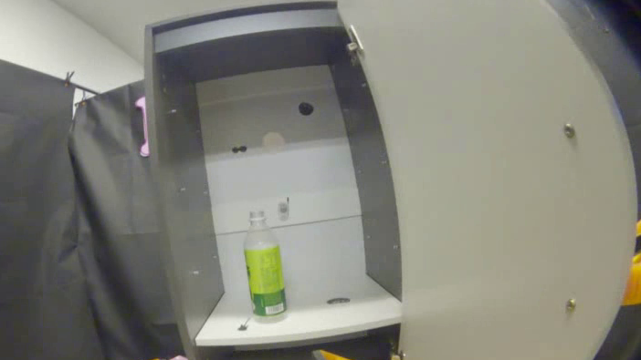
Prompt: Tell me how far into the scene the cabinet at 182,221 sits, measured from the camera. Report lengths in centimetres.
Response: 46.1

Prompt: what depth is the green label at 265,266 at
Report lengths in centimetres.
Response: 48.0

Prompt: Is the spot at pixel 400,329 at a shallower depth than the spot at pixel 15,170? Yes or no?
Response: yes

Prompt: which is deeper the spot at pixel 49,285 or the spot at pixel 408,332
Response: spot at pixel 49,285

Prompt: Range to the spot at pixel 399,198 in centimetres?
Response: 44.9

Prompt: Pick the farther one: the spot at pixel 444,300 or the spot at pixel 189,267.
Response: spot at pixel 189,267

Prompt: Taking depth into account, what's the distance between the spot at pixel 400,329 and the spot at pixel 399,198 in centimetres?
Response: 26.1

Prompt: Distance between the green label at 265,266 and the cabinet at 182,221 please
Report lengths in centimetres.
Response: 17.3

